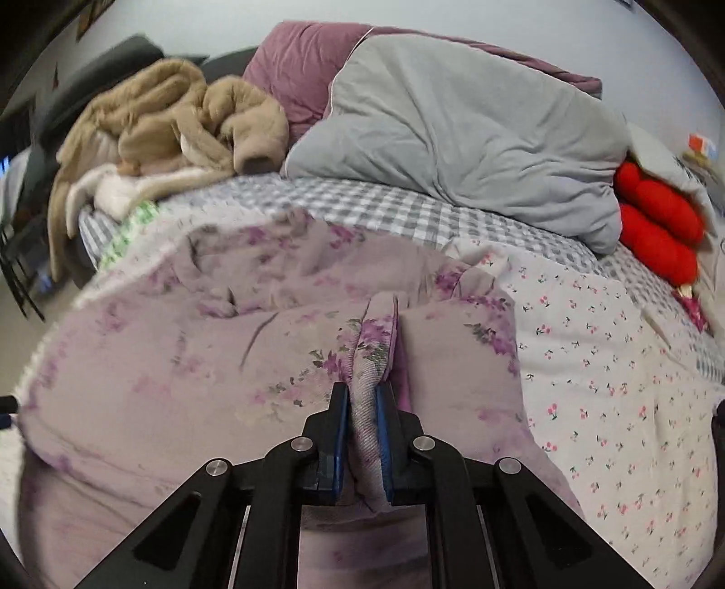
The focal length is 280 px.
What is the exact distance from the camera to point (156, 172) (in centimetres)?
52.7

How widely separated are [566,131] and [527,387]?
611 millimetres

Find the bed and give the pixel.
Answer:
(611, 362)

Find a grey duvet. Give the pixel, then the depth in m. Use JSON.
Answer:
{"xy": [475, 135], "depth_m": 0.430}

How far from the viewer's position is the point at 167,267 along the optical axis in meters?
0.275

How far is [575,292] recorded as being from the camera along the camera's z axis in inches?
11.24

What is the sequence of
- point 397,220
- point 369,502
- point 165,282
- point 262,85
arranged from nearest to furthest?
point 369,502, point 165,282, point 397,220, point 262,85

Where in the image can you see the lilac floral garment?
[181, 362]

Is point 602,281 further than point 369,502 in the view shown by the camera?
Yes

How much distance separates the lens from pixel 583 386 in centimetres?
22.5

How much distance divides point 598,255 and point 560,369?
42.1 cm

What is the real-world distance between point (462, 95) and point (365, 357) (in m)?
0.602

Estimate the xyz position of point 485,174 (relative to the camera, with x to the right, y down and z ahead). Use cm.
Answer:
(22.4, -25.9, 42.9)

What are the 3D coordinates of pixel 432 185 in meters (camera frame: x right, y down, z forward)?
(0.122, -0.230, 0.447)

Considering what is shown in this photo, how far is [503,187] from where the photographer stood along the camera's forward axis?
42.6 centimetres

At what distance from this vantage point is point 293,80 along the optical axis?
55.1 cm

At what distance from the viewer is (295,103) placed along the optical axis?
59.5cm

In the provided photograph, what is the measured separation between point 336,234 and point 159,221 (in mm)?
351

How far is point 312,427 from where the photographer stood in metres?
0.087

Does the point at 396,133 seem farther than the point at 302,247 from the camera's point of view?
Yes
